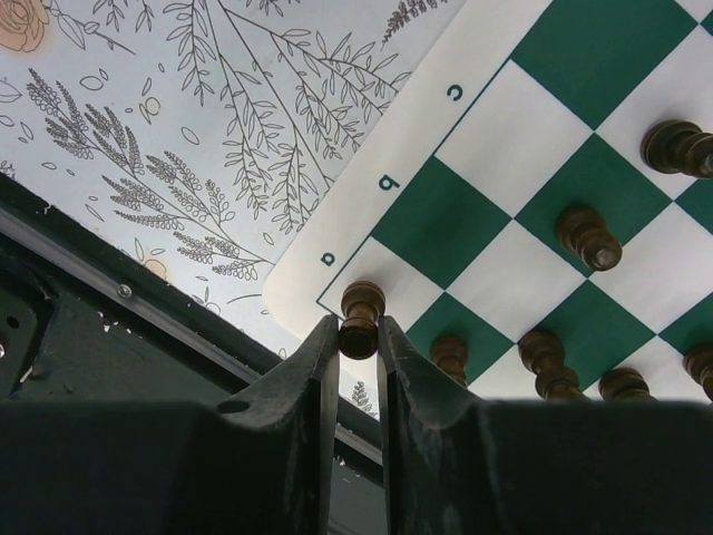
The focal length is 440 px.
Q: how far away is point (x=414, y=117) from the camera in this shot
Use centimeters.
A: approx. 14.6 cm
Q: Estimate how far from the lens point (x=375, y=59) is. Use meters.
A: approx. 0.141 m
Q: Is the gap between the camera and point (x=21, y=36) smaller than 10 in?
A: yep
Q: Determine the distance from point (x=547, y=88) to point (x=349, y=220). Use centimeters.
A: approx. 7.9 cm
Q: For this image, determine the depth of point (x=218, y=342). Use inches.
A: approx. 7.9 in
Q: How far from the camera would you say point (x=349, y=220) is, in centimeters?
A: approx. 16.4 cm
